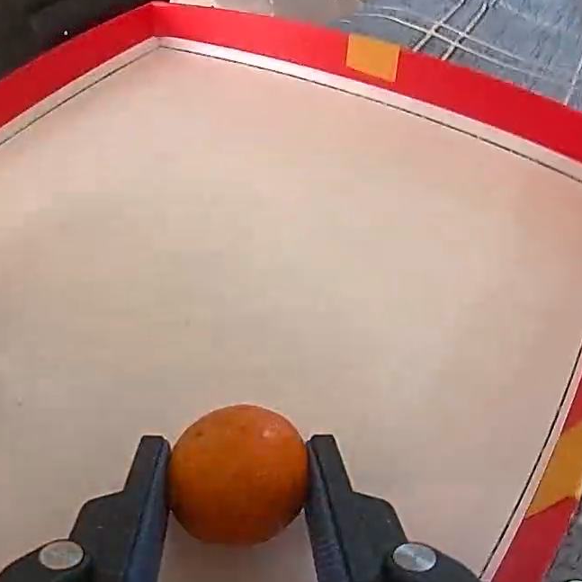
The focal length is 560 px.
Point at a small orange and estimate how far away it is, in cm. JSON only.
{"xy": [241, 462], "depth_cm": 10.4}
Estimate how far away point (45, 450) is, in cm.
14.0
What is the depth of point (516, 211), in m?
0.18
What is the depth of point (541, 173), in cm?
18.7
